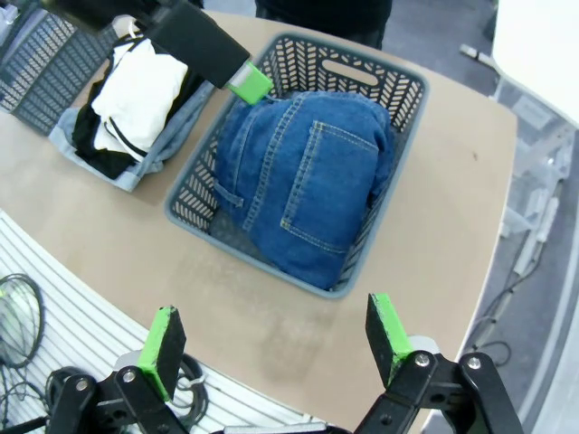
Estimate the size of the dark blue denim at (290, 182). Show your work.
True span ~ 20.7 cm
Opposite edges: (258, 247), (335, 93)
Span in pixels = sqrt((335 - 258)**2 + (247 - 93)**2) = 172 px
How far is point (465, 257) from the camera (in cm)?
43.0
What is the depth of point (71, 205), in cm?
50.1
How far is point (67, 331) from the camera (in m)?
0.585
